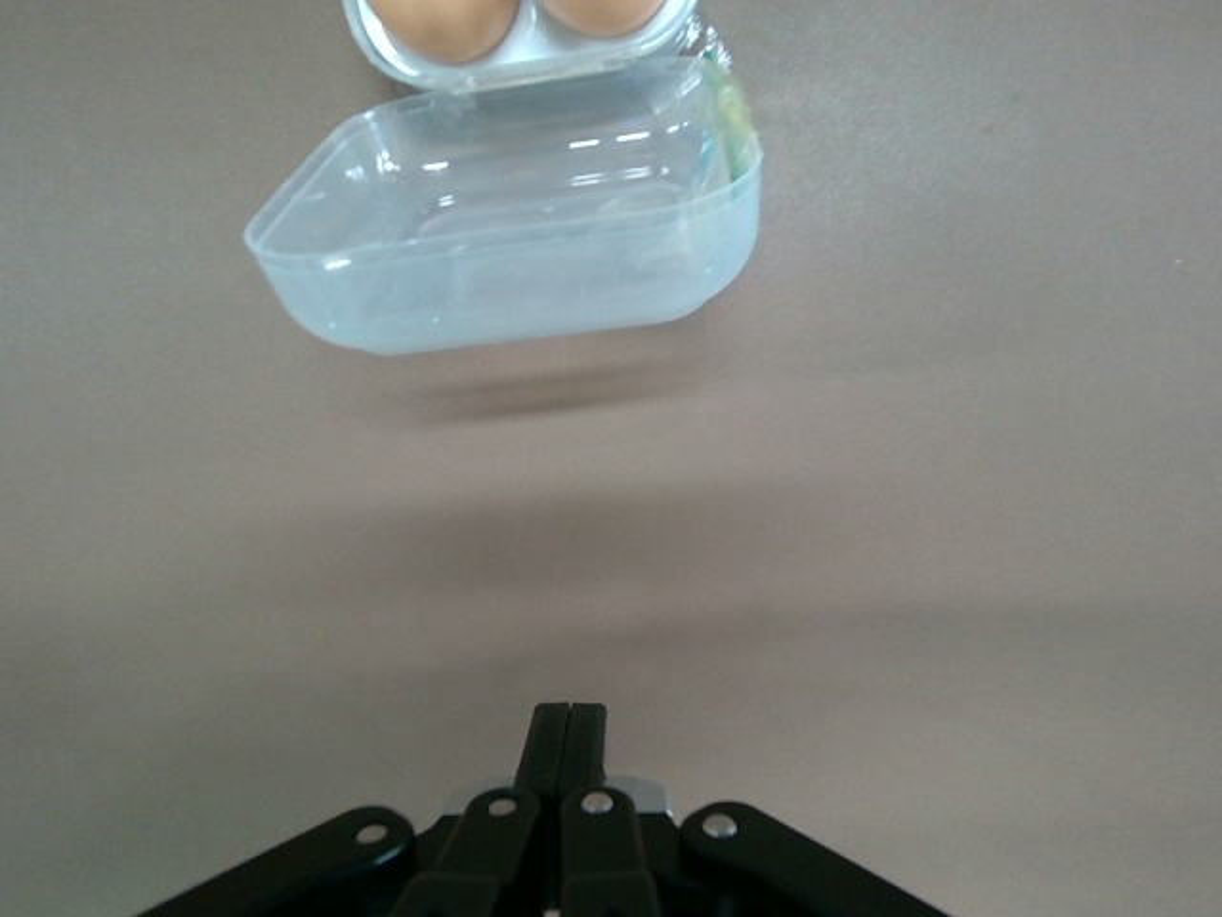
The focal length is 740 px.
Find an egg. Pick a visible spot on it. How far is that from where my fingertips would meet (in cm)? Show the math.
Where the fingertips would meet: pixel (570, 746), depth ≈ 16.4 cm
Egg: pixel (443, 29), depth ≈ 19.4 cm
Ahead = object depth - fingertip depth = 19.4 - 16.4 = 3.0 cm
Right of the fingertips ≈ -3.5 cm
Down from the fingertips ≈ -17.8 cm
Distance = √(ahead² + right² + down²) = √(3.0² + (-3.5)² + (-17.8)²) = 18.4 cm
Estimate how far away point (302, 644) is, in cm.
28.2
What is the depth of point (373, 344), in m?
0.148
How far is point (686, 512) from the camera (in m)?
0.260
